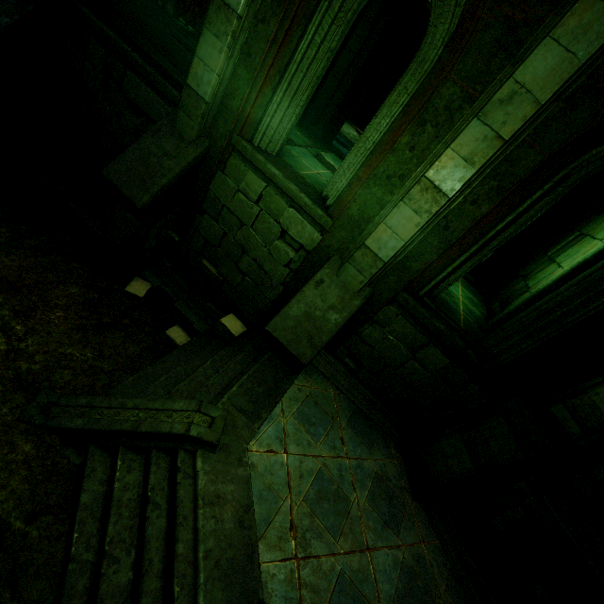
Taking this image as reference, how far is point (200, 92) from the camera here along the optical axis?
5008mm

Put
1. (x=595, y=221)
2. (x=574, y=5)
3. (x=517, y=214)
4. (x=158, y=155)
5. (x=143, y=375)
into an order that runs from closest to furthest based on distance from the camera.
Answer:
(x=574, y=5)
(x=517, y=214)
(x=143, y=375)
(x=158, y=155)
(x=595, y=221)

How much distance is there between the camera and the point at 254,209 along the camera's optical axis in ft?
18.5

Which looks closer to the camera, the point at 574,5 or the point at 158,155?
the point at 574,5

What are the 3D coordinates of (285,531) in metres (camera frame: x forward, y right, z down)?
(3.78, -0.21, 2.88)

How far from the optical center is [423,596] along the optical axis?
13.9 feet

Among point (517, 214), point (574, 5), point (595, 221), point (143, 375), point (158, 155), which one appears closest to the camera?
point (574, 5)

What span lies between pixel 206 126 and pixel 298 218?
2310 mm

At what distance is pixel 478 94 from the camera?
3.72 metres

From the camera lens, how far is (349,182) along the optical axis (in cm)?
493

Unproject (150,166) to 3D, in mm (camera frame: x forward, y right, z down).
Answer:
(5340, -2678, -2395)

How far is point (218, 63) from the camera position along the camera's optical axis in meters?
4.71

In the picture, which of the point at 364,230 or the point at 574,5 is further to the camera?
the point at 364,230

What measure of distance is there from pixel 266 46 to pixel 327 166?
3261mm

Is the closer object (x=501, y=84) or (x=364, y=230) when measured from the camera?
(x=501, y=84)

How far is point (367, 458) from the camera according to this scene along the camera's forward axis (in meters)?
5.28

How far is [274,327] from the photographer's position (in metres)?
5.05

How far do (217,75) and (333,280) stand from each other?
3.78 m

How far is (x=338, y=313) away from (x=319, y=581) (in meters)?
3.53

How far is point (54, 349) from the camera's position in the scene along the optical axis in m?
4.76

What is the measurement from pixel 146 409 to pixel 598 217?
9.37m

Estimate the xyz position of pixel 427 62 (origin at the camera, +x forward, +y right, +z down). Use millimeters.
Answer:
(4074, 1687, -3228)

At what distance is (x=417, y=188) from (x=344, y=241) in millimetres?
1387
